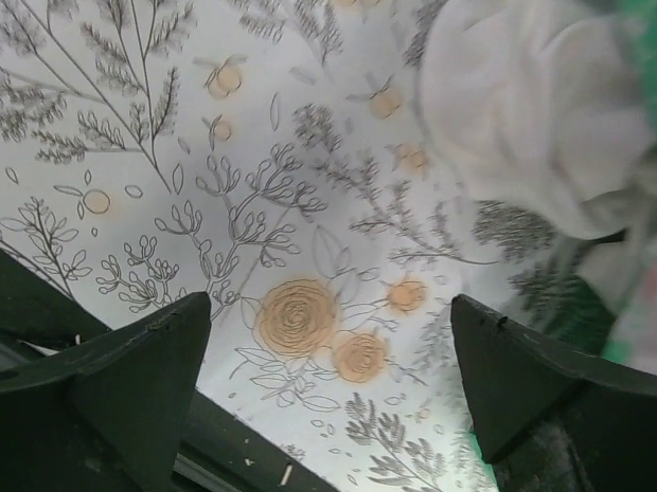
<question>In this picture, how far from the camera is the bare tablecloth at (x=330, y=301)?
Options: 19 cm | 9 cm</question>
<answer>19 cm</answer>
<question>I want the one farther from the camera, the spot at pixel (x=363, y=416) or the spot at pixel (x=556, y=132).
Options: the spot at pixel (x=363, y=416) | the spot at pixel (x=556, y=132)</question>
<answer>the spot at pixel (x=363, y=416)</answer>
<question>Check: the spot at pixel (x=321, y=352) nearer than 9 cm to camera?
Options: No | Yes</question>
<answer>No</answer>
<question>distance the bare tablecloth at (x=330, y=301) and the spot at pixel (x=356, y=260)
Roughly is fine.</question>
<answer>2 cm</answer>
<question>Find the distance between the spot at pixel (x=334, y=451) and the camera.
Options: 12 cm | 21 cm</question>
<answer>21 cm</answer>
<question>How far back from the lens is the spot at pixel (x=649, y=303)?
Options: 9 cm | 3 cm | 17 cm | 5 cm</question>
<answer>17 cm</answer>
